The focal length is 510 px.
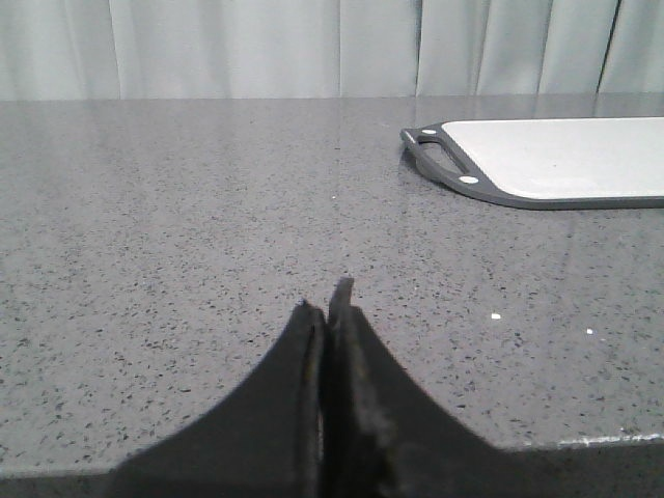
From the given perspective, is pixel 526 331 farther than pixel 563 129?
No

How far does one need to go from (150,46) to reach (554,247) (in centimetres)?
60.9

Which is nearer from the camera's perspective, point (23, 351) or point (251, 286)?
point (23, 351)

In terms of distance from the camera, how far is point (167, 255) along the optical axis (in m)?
0.315

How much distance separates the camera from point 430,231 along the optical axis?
0.345 meters

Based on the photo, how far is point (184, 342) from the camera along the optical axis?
0.240 m

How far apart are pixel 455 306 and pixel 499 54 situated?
59.6 cm

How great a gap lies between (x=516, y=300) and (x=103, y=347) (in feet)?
0.679

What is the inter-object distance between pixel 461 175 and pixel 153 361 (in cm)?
28.9

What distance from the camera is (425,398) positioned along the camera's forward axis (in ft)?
0.253

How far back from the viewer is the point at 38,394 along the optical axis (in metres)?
0.210

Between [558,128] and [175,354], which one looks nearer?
[175,354]

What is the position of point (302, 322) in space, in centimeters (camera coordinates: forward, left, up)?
(10.7, 0.6, -2.0)

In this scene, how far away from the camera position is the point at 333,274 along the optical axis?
0.295 metres

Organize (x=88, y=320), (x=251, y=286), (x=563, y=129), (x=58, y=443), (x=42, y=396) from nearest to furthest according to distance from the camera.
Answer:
(x=58, y=443)
(x=42, y=396)
(x=88, y=320)
(x=251, y=286)
(x=563, y=129)

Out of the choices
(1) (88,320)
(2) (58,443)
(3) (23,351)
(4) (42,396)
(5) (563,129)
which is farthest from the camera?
(5) (563,129)

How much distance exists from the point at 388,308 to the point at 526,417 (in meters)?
0.086

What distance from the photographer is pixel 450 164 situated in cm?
47.3

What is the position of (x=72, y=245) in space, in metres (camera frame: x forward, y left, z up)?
(0.328, 0.167, -0.012)

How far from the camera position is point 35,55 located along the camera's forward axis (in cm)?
70.6

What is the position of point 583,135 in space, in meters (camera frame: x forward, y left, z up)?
(0.538, -0.263, 0.095)

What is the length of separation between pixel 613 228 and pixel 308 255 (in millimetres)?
210

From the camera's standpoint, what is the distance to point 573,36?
74.4 centimetres
